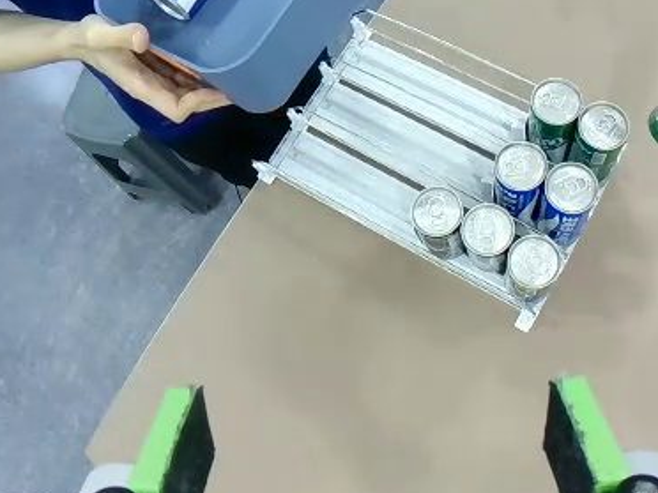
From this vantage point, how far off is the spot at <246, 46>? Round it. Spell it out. fifty-nine centimetres
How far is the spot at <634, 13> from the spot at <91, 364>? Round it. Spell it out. one hundred sixty-three centimetres
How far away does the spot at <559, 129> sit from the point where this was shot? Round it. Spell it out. fifty-nine centimetres
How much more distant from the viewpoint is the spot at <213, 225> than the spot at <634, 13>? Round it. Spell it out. one hundred five centimetres
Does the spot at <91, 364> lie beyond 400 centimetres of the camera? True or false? false
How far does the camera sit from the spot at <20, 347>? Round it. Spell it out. one hundred eighty-two centimetres
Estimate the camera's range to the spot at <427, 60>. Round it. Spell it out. seventy-eight centimetres
